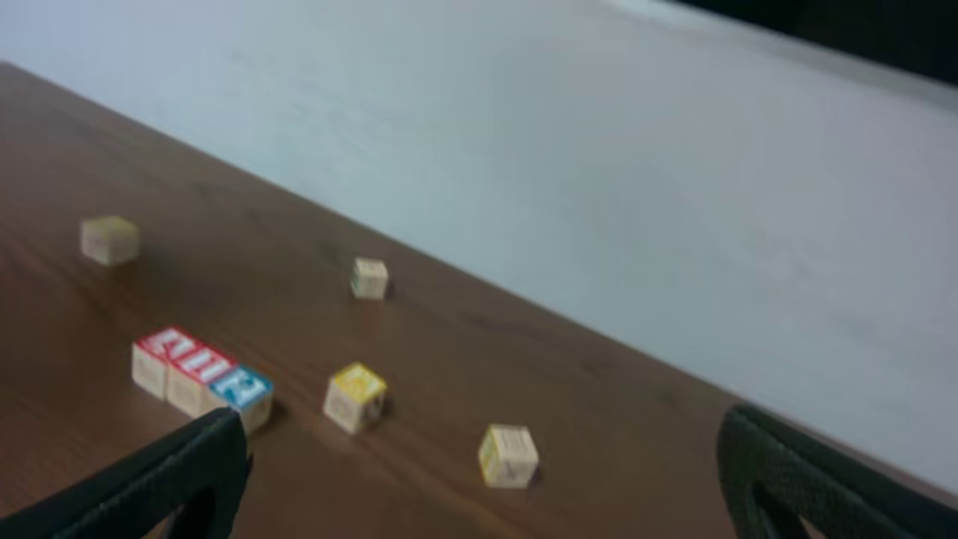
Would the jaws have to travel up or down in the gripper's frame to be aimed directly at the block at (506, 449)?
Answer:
down
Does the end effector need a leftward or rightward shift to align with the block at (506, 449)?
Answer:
right
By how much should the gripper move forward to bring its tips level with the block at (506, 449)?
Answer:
~183 mm
